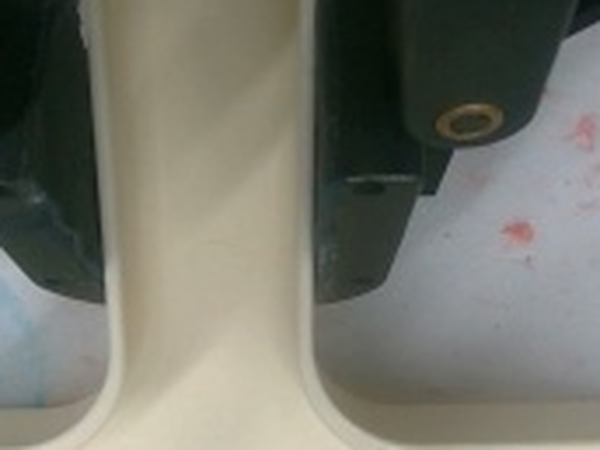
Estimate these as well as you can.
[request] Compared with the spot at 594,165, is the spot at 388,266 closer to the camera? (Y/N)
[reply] Y
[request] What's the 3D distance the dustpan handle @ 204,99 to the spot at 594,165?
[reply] 6.1 cm
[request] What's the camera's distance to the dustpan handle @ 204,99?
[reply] 10.0 cm
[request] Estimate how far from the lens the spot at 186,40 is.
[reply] 9.8 cm
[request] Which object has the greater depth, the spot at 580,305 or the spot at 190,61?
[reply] the spot at 580,305
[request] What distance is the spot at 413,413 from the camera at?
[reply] 10.2 cm
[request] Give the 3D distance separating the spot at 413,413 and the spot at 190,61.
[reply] 5.5 cm
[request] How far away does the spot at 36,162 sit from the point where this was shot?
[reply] 7.0 cm
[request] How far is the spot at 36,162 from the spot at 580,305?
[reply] 8.7 cm
